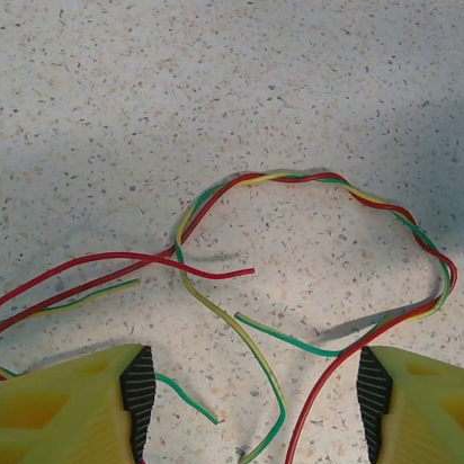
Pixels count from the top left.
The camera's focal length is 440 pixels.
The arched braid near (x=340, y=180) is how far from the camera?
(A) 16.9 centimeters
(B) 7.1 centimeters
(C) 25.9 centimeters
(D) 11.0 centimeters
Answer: C
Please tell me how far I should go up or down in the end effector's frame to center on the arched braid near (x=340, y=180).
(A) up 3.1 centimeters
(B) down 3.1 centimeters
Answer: B
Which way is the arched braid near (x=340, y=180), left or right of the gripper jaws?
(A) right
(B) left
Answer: A
